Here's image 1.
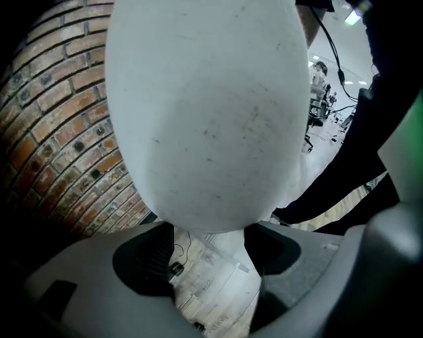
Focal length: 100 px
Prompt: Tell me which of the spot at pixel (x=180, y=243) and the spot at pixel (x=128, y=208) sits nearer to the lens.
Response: The spot at pixel (x=128, y=208)

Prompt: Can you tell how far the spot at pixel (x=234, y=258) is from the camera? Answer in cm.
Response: 23.2 cm

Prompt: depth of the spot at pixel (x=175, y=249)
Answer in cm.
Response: 49.1 cm

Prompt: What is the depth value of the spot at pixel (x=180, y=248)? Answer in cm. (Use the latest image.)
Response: 49.9 cm

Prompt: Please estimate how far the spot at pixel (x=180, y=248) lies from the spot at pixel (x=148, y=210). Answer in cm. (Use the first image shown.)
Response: 30.6 cm

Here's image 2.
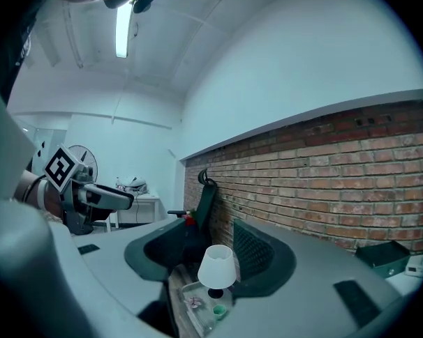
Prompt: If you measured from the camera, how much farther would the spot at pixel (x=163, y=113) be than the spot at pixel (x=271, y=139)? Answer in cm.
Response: 139.4 cm

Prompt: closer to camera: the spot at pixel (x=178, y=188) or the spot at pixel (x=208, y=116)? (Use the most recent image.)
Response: The spot at pixel (x=208, y=116)

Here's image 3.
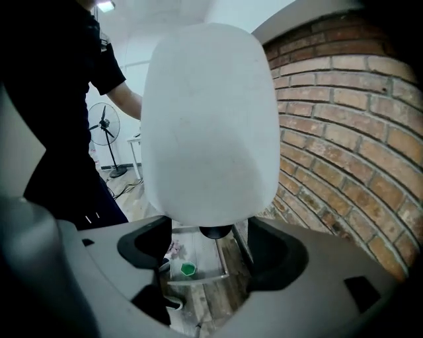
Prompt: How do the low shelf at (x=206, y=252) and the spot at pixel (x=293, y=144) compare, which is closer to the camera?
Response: The spot at pixel (x=293, y=144)

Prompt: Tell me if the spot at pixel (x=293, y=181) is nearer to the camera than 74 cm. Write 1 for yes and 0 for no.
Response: 1

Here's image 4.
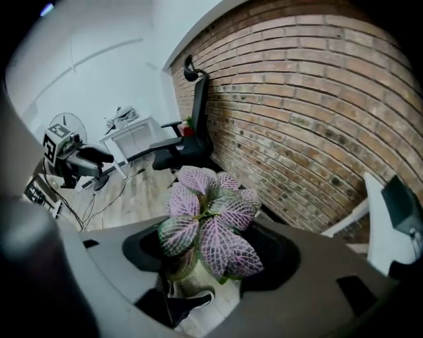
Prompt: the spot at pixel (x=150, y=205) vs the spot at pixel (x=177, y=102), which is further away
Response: The spot at pixel (x=177, y=102)

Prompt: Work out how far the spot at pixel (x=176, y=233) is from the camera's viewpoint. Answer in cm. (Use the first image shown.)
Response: 56.1 cm

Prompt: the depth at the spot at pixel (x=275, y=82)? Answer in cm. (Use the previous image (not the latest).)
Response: 34.5 cm

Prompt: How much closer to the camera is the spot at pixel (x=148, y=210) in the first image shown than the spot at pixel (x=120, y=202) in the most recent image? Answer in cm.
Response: 48.7 cm

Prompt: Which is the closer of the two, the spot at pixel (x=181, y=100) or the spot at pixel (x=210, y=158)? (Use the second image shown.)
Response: The spot at pixel (x=210, y=158)

